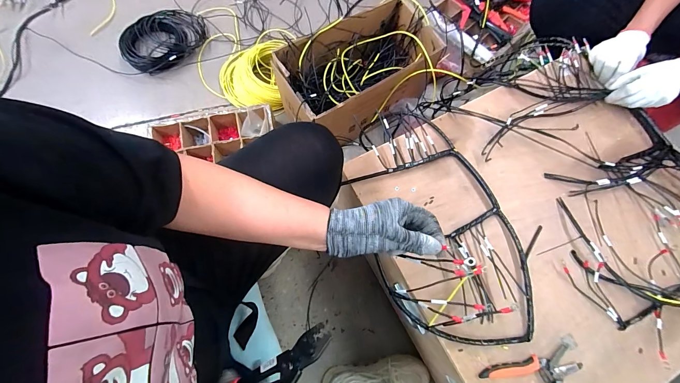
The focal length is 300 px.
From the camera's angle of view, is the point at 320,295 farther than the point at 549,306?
Yes

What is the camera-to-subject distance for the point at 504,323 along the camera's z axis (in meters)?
0.519

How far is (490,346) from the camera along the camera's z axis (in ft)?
1.664

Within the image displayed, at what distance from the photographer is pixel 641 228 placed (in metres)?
0.583

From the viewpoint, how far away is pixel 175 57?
93.9cm

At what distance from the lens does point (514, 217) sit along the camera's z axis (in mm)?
576

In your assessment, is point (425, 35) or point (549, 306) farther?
point (425, 35)

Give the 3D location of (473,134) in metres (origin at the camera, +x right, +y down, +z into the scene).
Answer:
(0.274, -0.116, 0.618)

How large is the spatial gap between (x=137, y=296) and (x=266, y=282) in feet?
1.998

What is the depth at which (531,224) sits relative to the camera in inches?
22.55

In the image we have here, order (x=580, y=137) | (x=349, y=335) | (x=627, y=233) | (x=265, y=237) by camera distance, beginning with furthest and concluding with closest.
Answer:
(x=349, y=335) > (x=580, y=137) > (x=627, y=233) > (x=265, y=237)

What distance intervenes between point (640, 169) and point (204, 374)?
846 mm

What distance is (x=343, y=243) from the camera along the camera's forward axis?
341mm

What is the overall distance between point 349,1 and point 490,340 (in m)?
1.109

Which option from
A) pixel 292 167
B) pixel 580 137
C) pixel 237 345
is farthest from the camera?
pixel 580 137

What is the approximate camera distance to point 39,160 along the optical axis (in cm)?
21.4

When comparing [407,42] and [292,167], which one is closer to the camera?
[292,167]

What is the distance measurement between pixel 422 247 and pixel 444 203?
0.264 metres

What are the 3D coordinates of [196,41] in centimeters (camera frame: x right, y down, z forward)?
(-48.0, -50.3, 100.6)

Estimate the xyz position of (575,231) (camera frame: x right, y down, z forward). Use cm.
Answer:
(44.5, 7.5, 56.9)

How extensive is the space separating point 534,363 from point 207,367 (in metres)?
0.506

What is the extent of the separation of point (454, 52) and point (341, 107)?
497 mm

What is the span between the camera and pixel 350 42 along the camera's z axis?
0.805m
